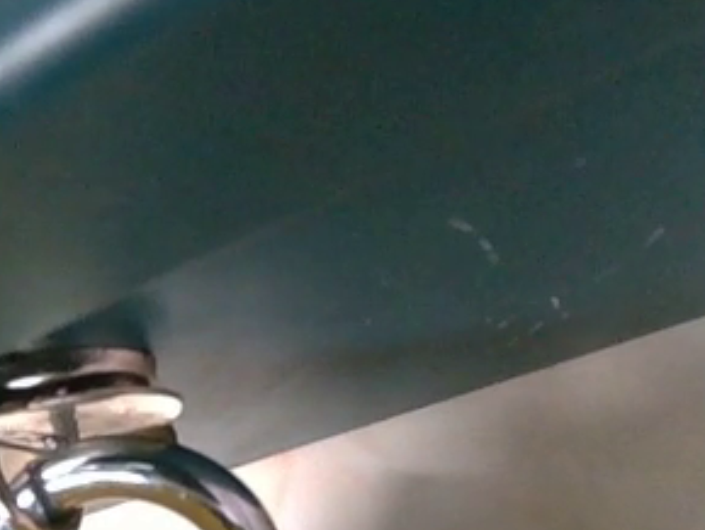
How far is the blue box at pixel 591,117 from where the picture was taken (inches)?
2.1 inches

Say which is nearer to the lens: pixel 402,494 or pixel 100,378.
pixel 100,378

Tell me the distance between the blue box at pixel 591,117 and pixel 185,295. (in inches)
1.0 inches

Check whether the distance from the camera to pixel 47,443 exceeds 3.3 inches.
no

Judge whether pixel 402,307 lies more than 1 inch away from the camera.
yes

